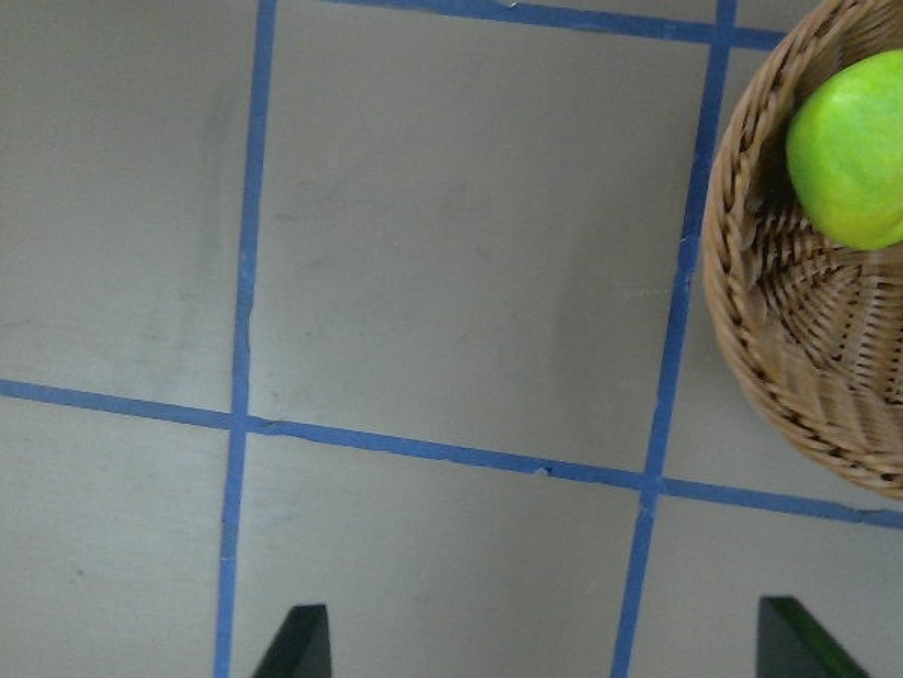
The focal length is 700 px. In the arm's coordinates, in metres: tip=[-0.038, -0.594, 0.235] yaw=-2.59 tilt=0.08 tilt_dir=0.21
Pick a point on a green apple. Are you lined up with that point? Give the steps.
Green apple: pixel (879, 136)
Where the gripper would land: (541, 431)
Gap right in the image ~ 0.139 m
Gap up in the image ~ 0.135 m
Image right, in the arm's axes = (cos(yaw), sin(yaw)) = (cos(-2.59), sin(-2.59)) = (-0.852, -0.524)
Image up, in the arm's axes = (-sin(yaw), cos(yaw)) = (0.524, -0.852)
Move = gap right * image right + gap up * image up = 0.139 * (-0.852, -0.524) + 0.135 * (0.524, -0.852) = (-0.048, -0.188) m
Goal = tip + move = (-0.038, -0.594) + (-0.048, -0.188) = (-0.086, -0.782) m
Length of the move = sqrt((-0.048)**2 + (-0.188)**2) = 0.194 m
Lined up (within 0.02 m)? 0.194 >= 0.02, so no
